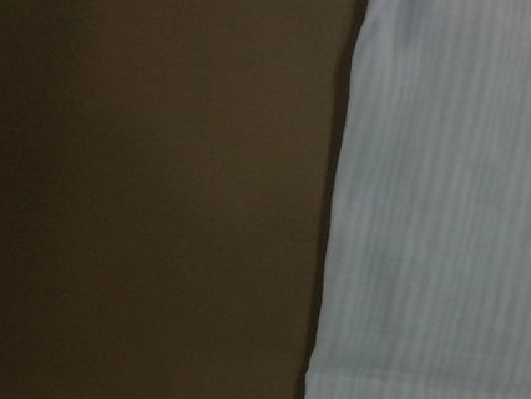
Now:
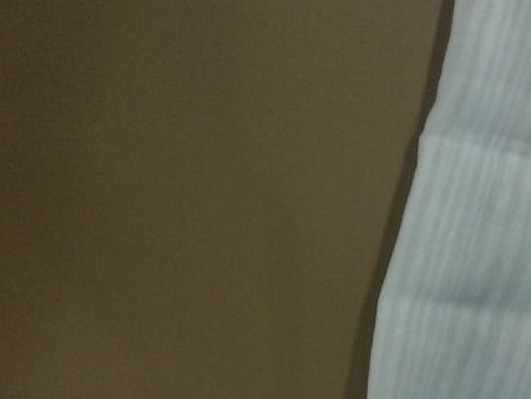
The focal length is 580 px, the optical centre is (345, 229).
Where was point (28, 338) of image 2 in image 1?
out of view
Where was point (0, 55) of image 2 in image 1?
out of view
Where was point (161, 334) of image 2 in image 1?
out of view
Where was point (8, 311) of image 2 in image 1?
out of view
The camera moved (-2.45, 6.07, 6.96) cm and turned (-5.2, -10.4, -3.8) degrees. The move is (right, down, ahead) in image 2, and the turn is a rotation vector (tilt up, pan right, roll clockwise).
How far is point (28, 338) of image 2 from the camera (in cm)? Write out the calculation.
In image 1: out of view, so can't triangulate
Depth ≈ 16.4 cm
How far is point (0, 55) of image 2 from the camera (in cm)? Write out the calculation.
In image 1: out of view, so can't triangulate
Depth ≈ 15.6 cm
